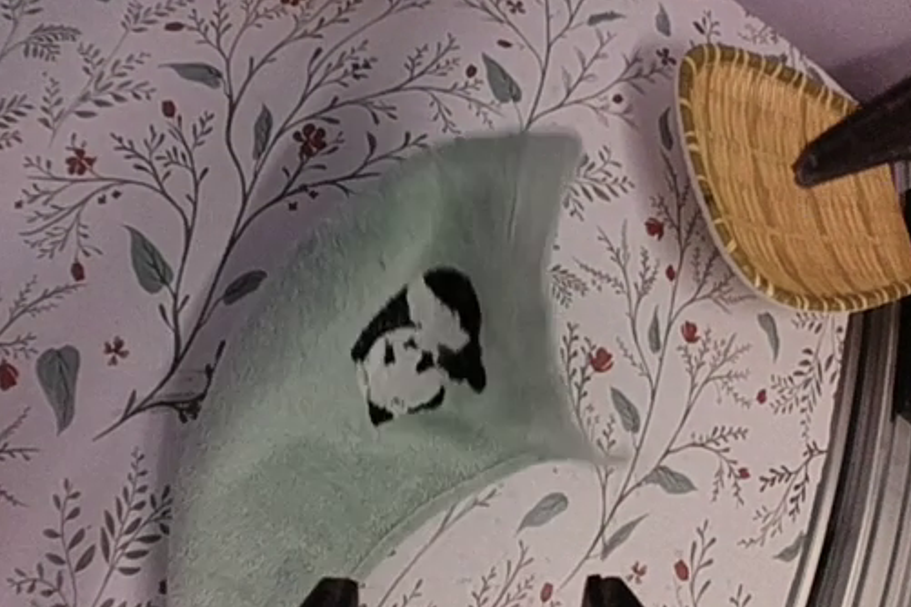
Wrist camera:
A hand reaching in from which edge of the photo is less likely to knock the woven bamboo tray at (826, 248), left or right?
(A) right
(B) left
B
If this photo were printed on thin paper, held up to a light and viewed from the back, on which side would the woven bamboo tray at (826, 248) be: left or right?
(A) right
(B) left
B
